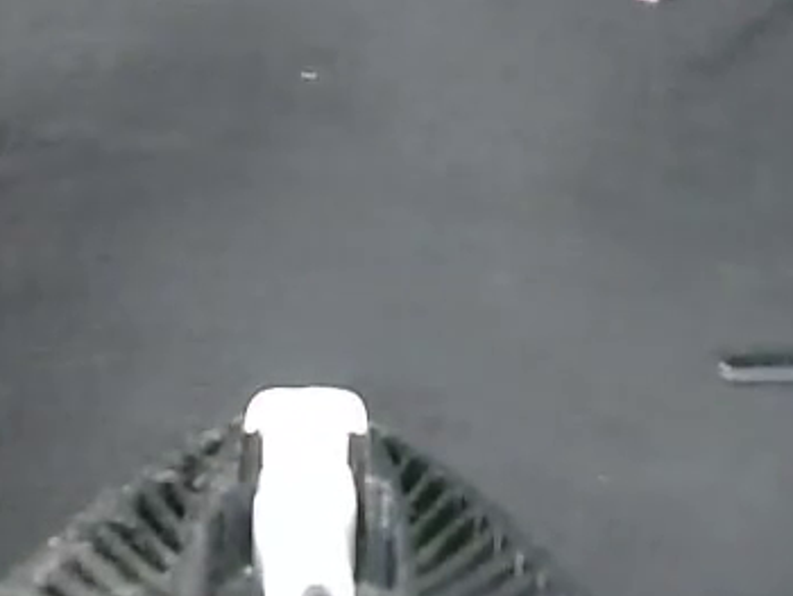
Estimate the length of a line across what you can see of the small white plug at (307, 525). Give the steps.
True size ≈ 1.2 cm
Edge pixels: (252, 525), (359, 525)
Size in pixels = 359 - 252 = 107 px
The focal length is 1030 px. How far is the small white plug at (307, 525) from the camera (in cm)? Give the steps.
Depth = focal length × true size / size in pixels = 1030 × 1.2 / 107 = 11.6 cm
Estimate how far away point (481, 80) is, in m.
0.204
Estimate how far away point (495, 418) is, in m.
0.219
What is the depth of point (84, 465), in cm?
22.3
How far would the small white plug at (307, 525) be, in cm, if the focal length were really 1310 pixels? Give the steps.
Depth = focal length × true size / size in pixels = 1310 × 1.2 / 107 = 14.7 cm
